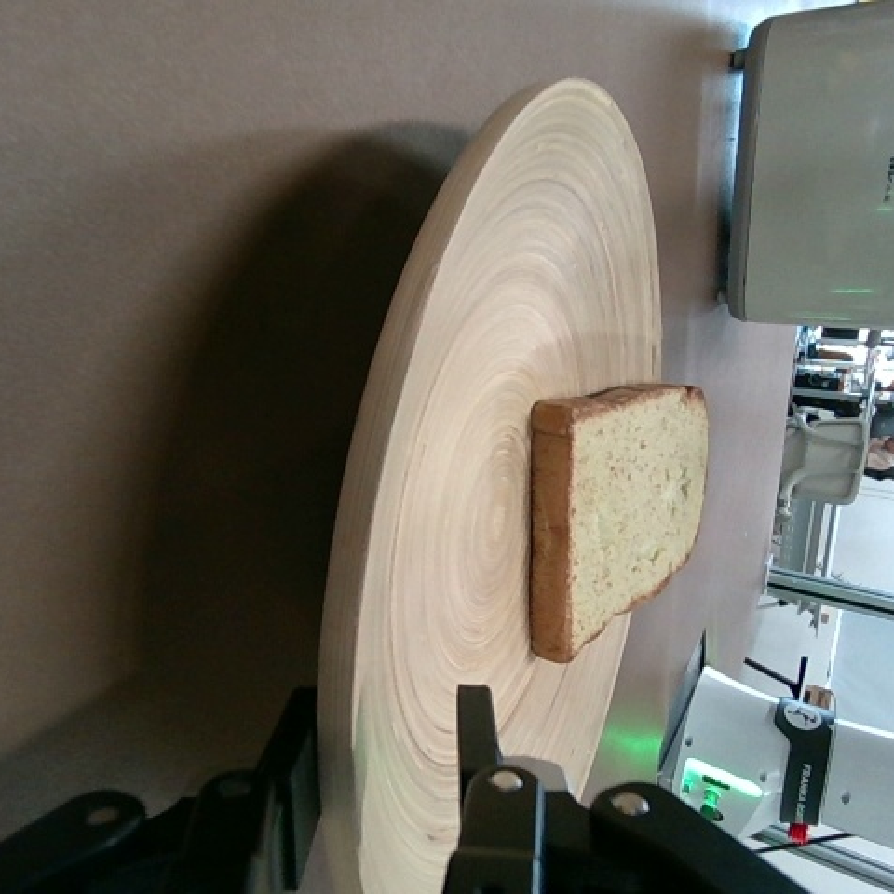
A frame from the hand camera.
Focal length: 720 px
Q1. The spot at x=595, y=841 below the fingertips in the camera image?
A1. yes

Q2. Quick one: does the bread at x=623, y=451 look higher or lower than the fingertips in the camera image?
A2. higher

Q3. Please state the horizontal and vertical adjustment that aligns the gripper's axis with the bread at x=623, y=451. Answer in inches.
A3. 3.3 to the right, 2.0 up

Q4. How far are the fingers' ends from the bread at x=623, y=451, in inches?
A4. 6.7

